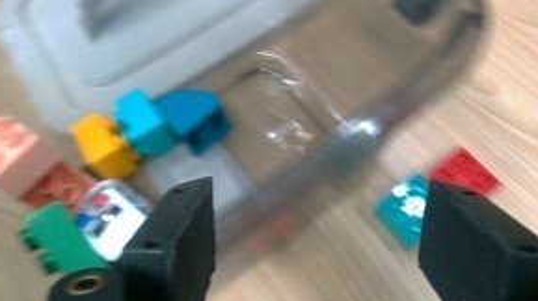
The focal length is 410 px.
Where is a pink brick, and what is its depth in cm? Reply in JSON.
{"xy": [6, 153], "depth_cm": 20.3}
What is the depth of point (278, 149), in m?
0.27
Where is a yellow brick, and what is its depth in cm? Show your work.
Position in the image: (103, 142)
Endpoints: (85, 118), (124, 177)
Size in pixels = sqrt((124 - 85)^2 + (177 - 118)^2) = 71 px
Real size ≈ 4.2 cm
Depth = focal length * real size / size in pixels = 410 * 4.2 / 71 = 24.3 cm
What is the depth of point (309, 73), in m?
0.29
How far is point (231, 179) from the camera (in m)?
0.26
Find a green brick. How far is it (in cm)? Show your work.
Position in the image: (58, 236)
Endpoints: (41, 262), (81, 231)
Size in pixels = sqrt((81 - 41)^2 + (262 - 231)^2) = 51 px
Real size ≈ 2.6 cm
Depth = focal length * real size / size in pixels = 410 * 2.6 / 51 = 20.9 cm
